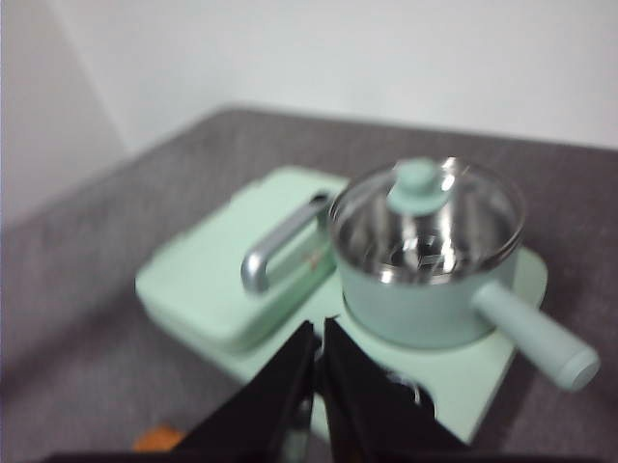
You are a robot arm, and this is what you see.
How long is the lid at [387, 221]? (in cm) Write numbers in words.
Fifteen centimetres.
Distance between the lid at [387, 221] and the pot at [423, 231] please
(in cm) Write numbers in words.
Three centimetres.
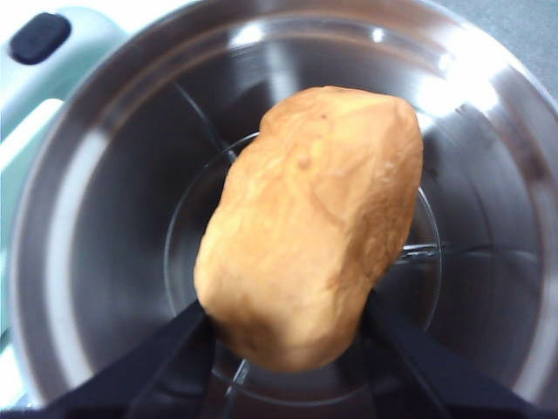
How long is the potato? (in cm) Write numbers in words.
Seven centimetres.
